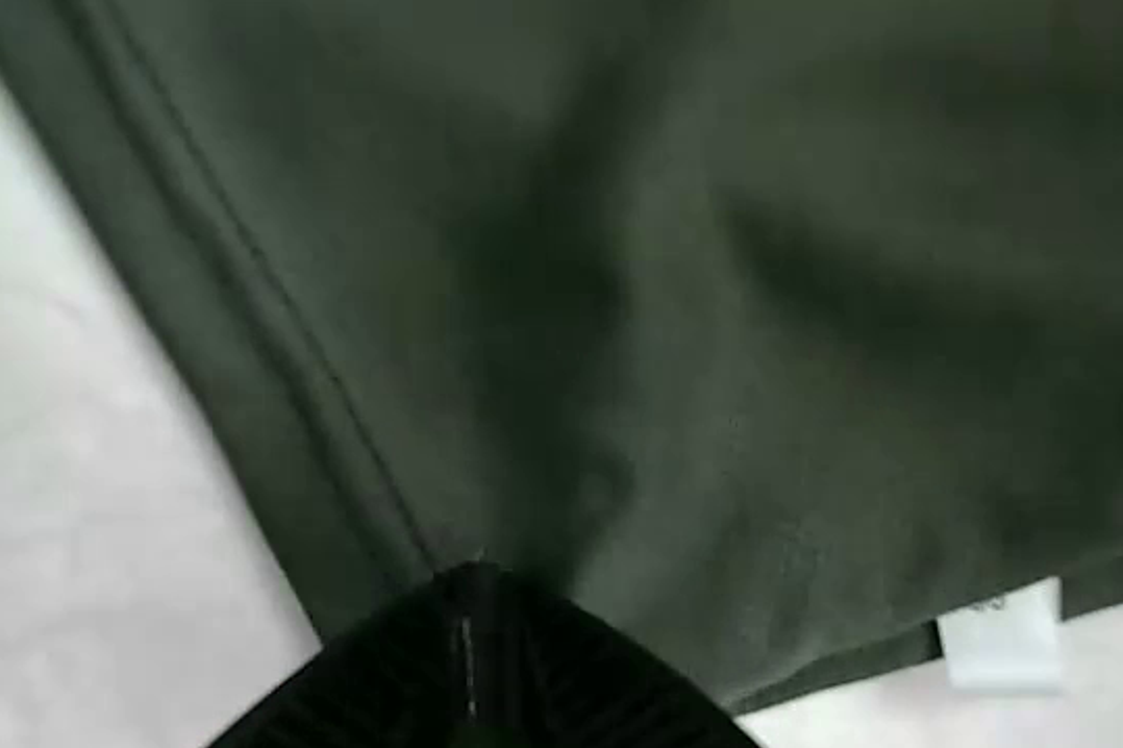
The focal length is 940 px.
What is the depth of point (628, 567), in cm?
13.3
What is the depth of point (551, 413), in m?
0.13
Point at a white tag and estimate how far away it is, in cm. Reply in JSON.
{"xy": [1001, 642], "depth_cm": 14.1}
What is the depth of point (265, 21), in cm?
12.8
